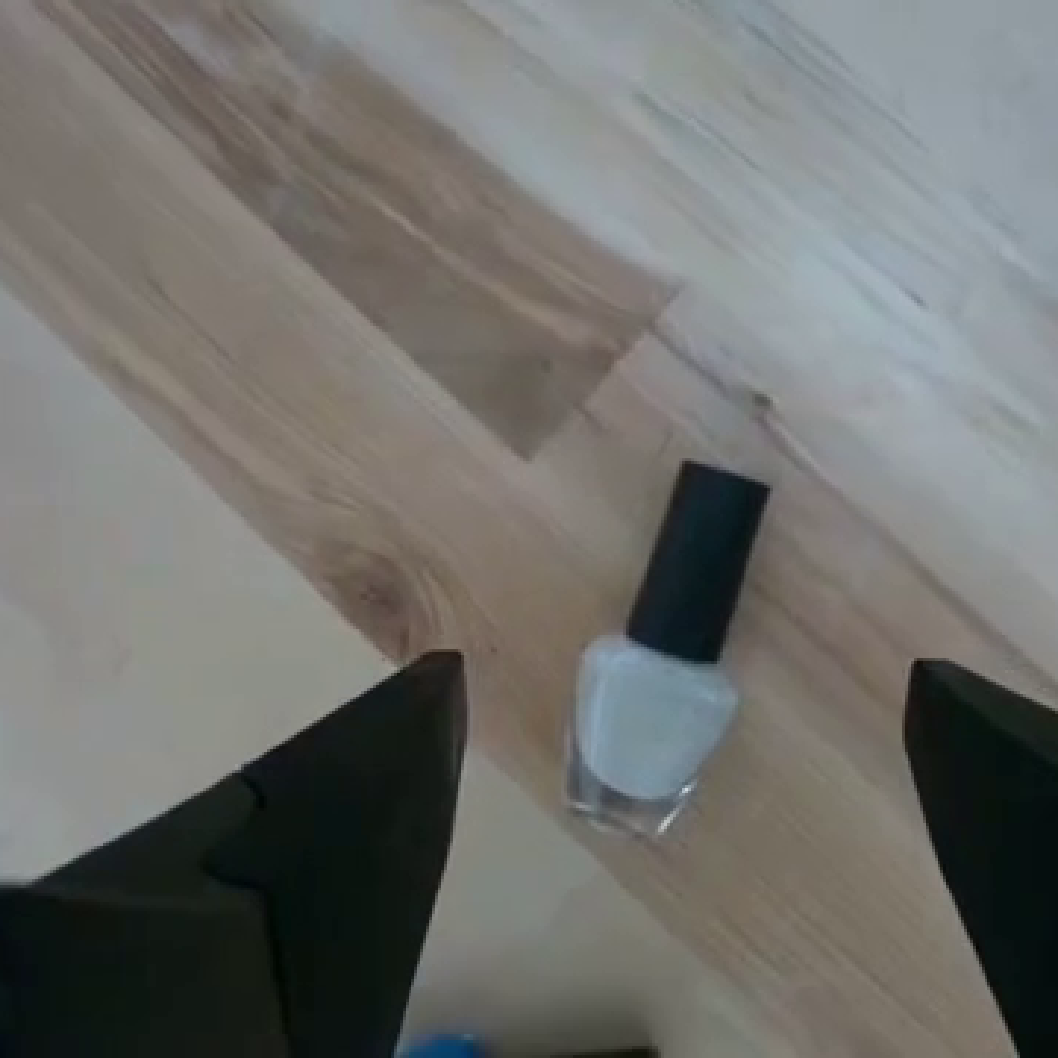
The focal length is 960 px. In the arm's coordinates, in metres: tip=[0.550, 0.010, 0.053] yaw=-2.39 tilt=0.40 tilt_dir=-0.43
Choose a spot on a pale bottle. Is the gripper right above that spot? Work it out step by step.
Pale bottle: pixel (650, 700)
Where the gripper would land: (709, 653)
Error right in the picture ≈ -0.009 m
Error up in the picture ≈ -0.007 m
Picture right, in the arm's axes = (cos(yaw), sin(yaw)) = (cos(-2.39), sin(-2.39)) = (-0.731, -0.683)
Picture up, in the arm's axes = (-sin(yaw), cos(yaw)) = (0.683, -0.731)
Move = error right × picture right + error up × picture up = -0.009 × (-0.731, -0.683) + (-0.007) × (0.683, -0.731) = (0.002, 0.011) m
Target = tip + move = (0.550, 0.010) + (0.002, 0.011) = (0.552, 0.021) m
Length of the move = √(0.002² + 0.011²) = 0.011 m
Lined up (within 0.02 m)? 0.011 < 0.02, so yes
